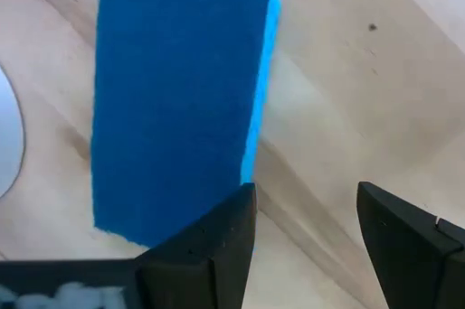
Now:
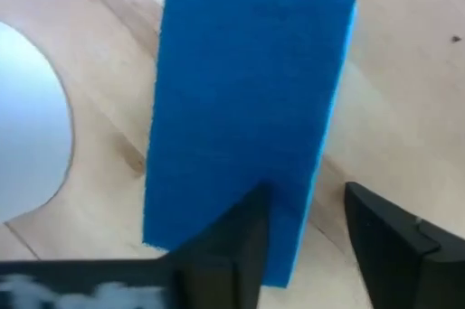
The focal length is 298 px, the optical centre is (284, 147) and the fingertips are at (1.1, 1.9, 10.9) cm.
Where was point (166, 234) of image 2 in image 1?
[116, 220]
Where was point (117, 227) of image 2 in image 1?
[72, 215]
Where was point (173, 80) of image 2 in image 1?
[111, 72]
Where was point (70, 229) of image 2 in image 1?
[27, 219]
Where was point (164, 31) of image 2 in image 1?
[100, 26]
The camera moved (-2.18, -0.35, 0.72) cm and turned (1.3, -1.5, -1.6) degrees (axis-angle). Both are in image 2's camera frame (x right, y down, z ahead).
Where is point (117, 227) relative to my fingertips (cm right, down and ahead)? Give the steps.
In image 1: (72, 215)
Lens distortion: small
With the camera's turn undone = (72, 215) rotated by (-1.3, 1.5, 1.6) degrees = (81, 215)
Disparity in x = 81 - 117 = -36 px
Pixels from centre = 81 - 284 = -203 px
Depth = (focal length * move right - pixels from centre * move ahead) / disparity = (298 * (-2.18) - (-203) * 0.72) / (-36) = (-649.64 - (-146.16)) / (-36) = -503.48 / (-36) = 14.0 cm
Right of the camera ≈ -8.0 cm
Down from the camera ≈ 3.8 cm
Offset = (right, down, depth) - fingertips = (-8.0, 3.8, 14.0) - (1.1, 1.9, 10.9) = (-9.1, 1.9, 3.1) cm
Between the fingers? no
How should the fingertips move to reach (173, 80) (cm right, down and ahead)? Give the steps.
In image 1: (111, 72)
Lens distortion: small
With the camera's turn undone = (111, 72) rotated by (-1.3, 1.5, 1.6) degrees = (124, 76)
Disparity in x = 124 - 173 = -49 px
Pixels from centre = 124 - 284 = -160 px
Depth = (focal length * move right - pixels from centre * move ahead) / disparity = (298 * (-2.18) - (-160) * 0.72) / (-49) = (-649.64 - (-115.2)) / (-49) = -534.44 / (-49) = 10.9 cm
Right of the camera = (x - centre x) * depth / focal length = (173 - 284) * 10.9 / 298 = -4.1 cm
Down from the camera = (y - centre y) * depth / focal length = (80 - 147) * 10.9 / 298 = -2.5 cm
Offset = (right, down, depth) - fingertips = (-4.1, -2.5, 10.9) - (1.1, 1.9, 10.9) = (-5.2, -4.4, 0.0) cm
Between the fingers? no
